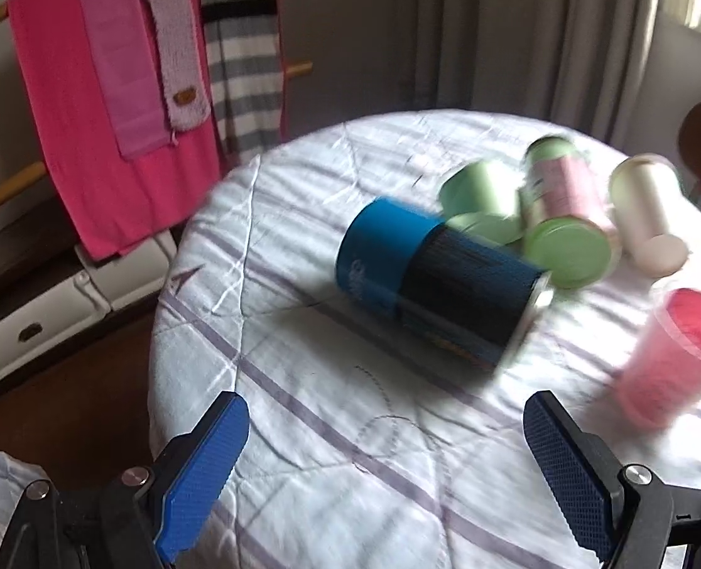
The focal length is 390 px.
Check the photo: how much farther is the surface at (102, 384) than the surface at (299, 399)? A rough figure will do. roughly 836 mm
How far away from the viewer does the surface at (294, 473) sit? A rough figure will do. roughly 176 mm
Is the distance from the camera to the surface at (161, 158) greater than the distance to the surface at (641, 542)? yep
